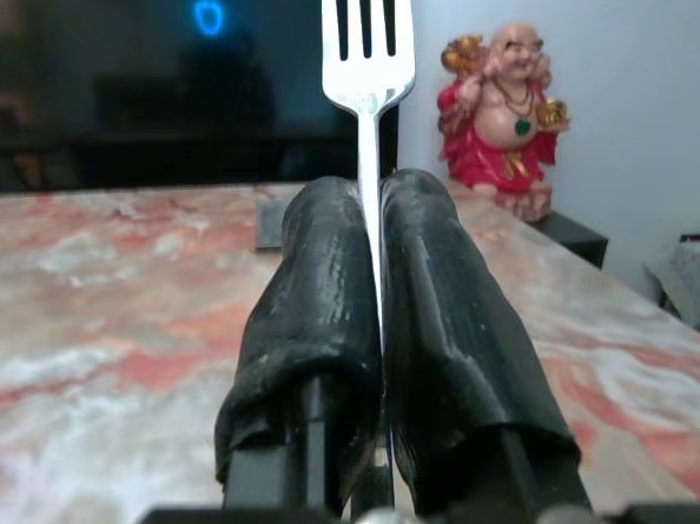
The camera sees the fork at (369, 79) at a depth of 11 cm.
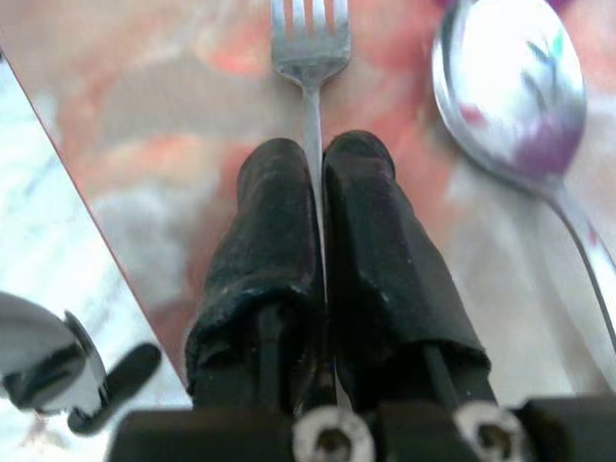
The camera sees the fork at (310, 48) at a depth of 13 cm.
